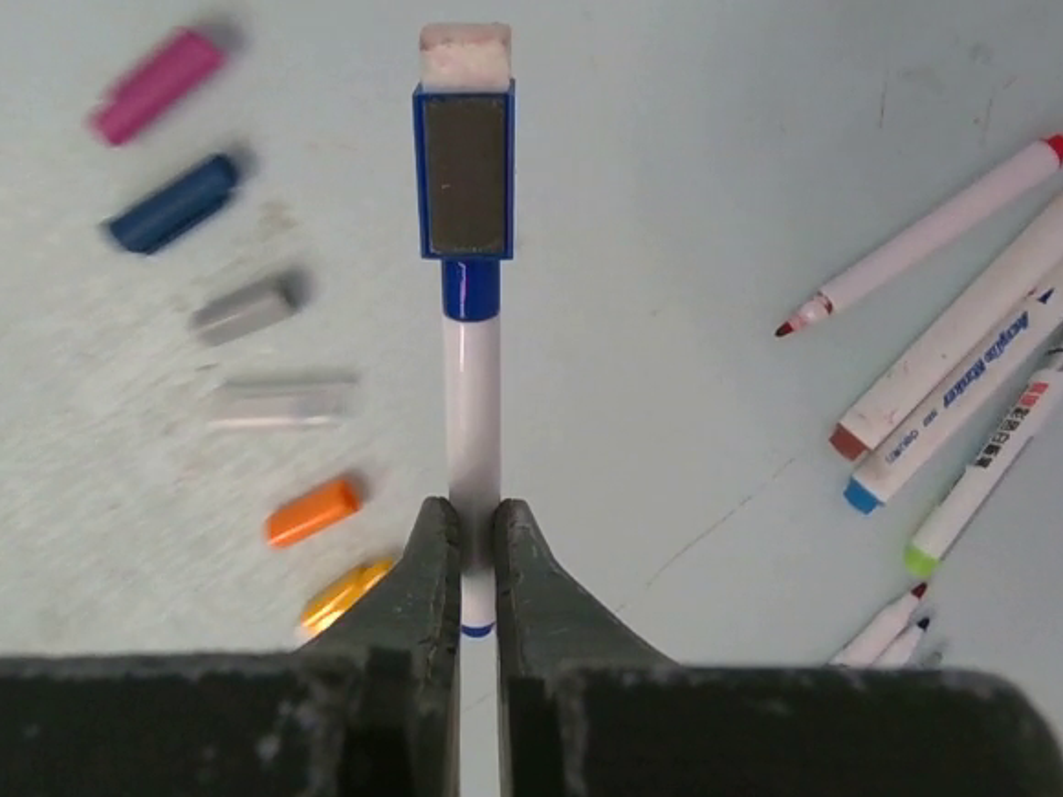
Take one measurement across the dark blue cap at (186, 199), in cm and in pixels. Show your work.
True size ≈ 4.1 cm
Edges: (120, 244), (236, 167)
Apparent size = √((236 - 120)² + (244 - 167)²) = 139 px
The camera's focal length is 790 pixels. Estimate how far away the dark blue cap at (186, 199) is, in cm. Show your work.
Depth = focal length · true size / apparent size = 790 · 4.1 / 139 = 23.3 cm
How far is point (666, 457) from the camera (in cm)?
25.0
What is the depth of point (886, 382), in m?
0.234
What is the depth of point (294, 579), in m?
0.272
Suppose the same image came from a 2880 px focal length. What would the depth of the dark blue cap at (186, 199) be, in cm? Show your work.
Depth = focal length · true size / apparent size = 2880 · 4.1 / 139 = 84.9 cm
